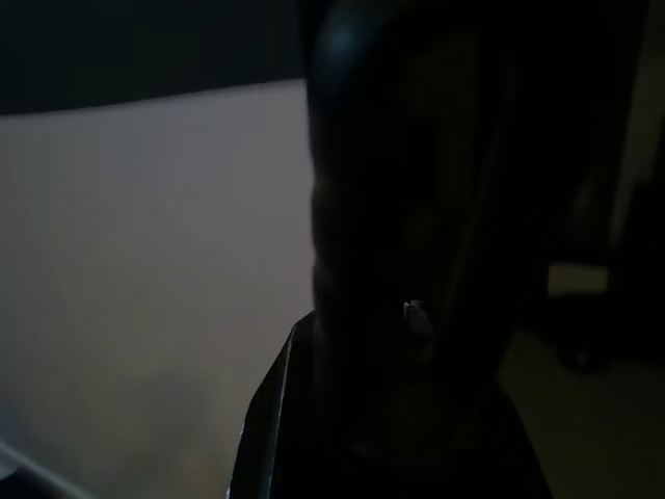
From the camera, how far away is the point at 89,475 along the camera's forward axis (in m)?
0.871

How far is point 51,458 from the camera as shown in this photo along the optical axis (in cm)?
90.4

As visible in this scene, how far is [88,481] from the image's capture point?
0.878m

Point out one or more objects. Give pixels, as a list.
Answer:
- black ribbed grip [395, 239]

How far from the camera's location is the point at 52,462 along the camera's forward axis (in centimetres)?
90.6

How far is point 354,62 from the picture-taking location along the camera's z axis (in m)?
0.108

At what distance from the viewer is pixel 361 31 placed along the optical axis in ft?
0.352

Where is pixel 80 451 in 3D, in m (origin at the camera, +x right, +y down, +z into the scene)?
(-0.516, 0.424, 0.862)

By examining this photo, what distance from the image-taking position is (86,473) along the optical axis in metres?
0.873

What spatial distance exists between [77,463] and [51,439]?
0.248 feet

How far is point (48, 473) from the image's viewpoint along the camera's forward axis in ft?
3.028

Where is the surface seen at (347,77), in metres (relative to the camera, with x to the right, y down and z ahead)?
(0.004, -0.044, 0.111)
